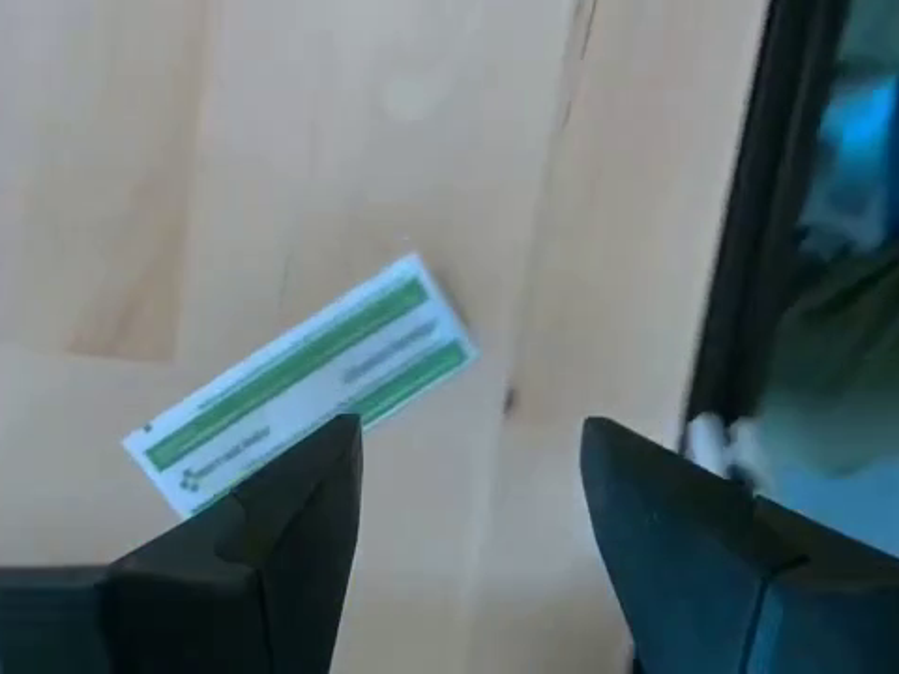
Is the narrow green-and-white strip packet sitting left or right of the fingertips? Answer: I'm going with left.
